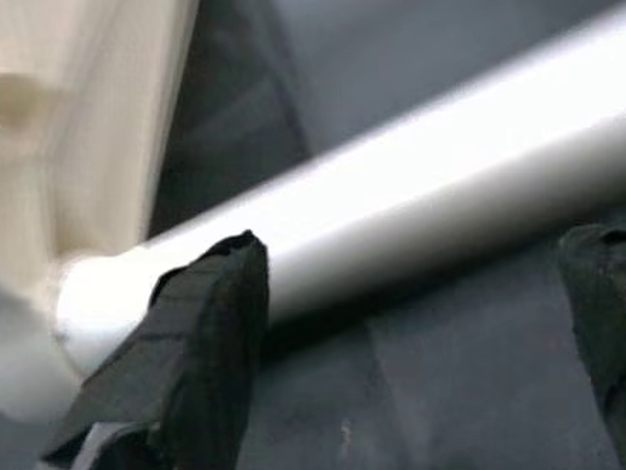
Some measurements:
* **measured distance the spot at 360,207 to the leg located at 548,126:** 2.1 in
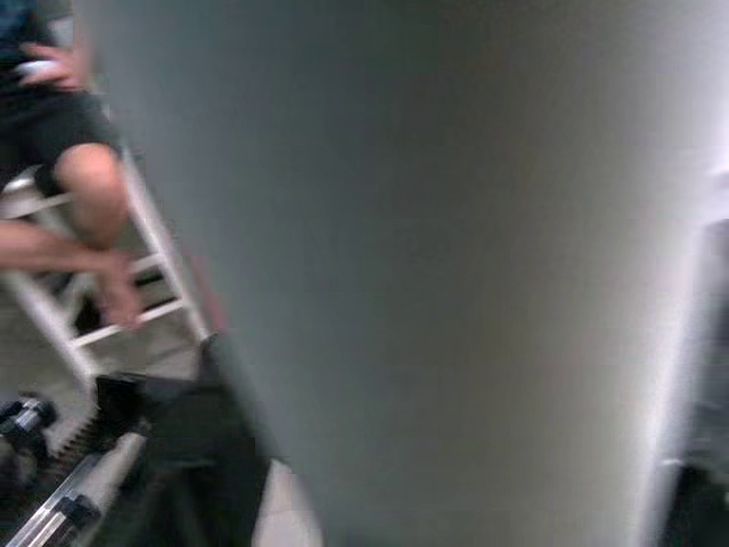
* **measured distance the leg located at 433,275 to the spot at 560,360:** 0.7 in
